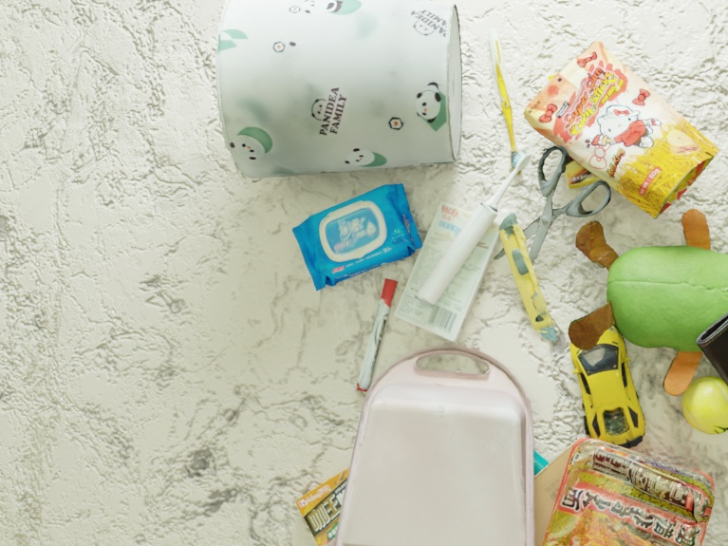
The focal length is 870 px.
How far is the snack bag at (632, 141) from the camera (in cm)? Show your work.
Opposite edges: (554, 74), (685, 191)
Physical span parallel to the image plane ≈ 20.4 cm
Span in pixels = √((685 − 554)² + (191 − 74)²) = 176 px
Depth = focal length × physical span ÷ span in pixels = 870 × 20.4 ÷ 176 = 100.8 cm
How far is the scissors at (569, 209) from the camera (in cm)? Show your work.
Opposite edges: (529, 252), (612, 191)
Physical span parallel to the image plane ≈ 12.2 cm
Span in pixels = √((612 − 529)² + (252 − 191)²) = 103 px
Depth = focal length × physical span ÷ span in pixels = 870 × 12.2 ÷ 103 = 103.0 cm
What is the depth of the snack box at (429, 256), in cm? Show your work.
Opposite edges: (472, 209), (422, 329)
Physical span parallel to the image plane ≈ 16.0 cm
Span in pixels = √((472 − 422)² + (329 − 209)²) = 130 px
Depth = focal length × physical span ÷ span in pixels = 870 × 16.0 ÷ 130 = 107.1 cm
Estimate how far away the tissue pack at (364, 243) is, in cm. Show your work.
Opposite edges: (303, 258), (412, 215)
Physical span parallel to the image plane ≈ 14.6 cm
Span in pixels = √((412 − 303)² + (258 − 215)²) = 117 px
Depth = focal length × physical span ÷ span in pixels = 870 × 14.6 ÷ 117 = 108.6 cm
